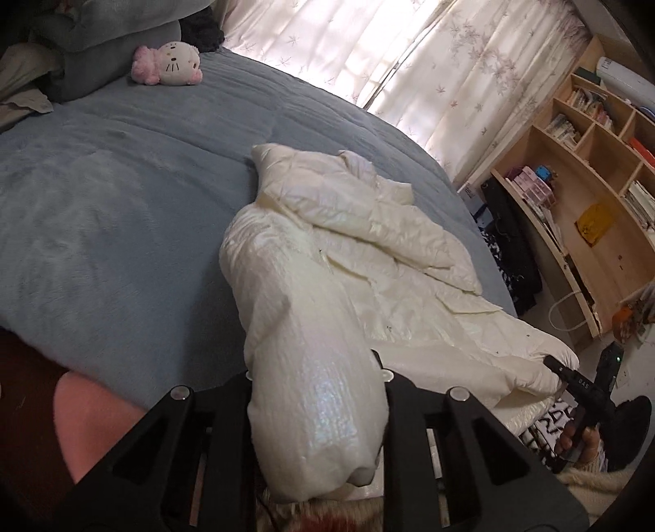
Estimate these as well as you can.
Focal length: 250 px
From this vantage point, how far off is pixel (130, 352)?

Around 7.0 inches.

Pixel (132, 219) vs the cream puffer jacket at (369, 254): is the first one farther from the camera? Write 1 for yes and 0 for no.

0

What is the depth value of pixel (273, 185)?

Around 13.6 inches.

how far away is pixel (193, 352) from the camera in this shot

Around 8.6 inches.

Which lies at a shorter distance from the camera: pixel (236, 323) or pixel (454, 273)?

Pixel (236, 323).

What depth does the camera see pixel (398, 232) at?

Around 17.7 inches.

